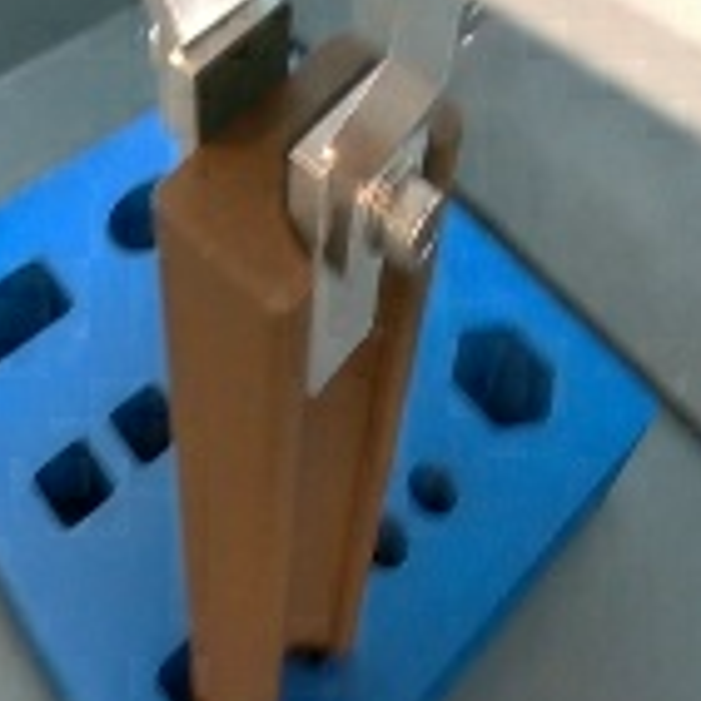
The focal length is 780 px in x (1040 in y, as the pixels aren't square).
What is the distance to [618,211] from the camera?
399 millimetres

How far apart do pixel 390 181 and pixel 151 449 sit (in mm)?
223

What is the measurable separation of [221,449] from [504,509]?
0.168 metres

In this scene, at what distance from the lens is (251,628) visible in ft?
0.560

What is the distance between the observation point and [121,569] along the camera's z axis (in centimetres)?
24.6

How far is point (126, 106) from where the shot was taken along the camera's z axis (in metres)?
0.443

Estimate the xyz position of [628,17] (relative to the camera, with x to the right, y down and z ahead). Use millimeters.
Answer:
(24, -22, 74)

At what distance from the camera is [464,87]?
17.16 inches

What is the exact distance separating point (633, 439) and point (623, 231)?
0.111m

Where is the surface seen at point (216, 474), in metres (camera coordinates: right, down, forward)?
(-0.026, 0.018, 0.146)

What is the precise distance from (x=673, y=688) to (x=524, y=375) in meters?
0.110

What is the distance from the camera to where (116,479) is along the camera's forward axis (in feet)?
0.861

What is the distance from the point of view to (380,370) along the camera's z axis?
0.164m

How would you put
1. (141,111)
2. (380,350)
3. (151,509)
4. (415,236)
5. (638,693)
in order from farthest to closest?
(141,111) > (638,693) > (151,509) > (380,350) > (415,236)

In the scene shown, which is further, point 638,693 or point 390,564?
point 638,693

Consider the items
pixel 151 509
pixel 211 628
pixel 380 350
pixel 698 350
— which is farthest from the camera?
pixel 698 350

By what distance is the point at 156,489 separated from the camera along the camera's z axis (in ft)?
0.865

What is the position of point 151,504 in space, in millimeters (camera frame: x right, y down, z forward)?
(-69, 40, 260)

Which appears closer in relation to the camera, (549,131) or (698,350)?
(698,350)

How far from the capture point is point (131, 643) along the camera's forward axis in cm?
23.4

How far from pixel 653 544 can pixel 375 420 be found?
0.739 feet

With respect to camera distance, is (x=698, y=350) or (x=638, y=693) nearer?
(x=638, y=693)

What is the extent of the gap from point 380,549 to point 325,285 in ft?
0.604
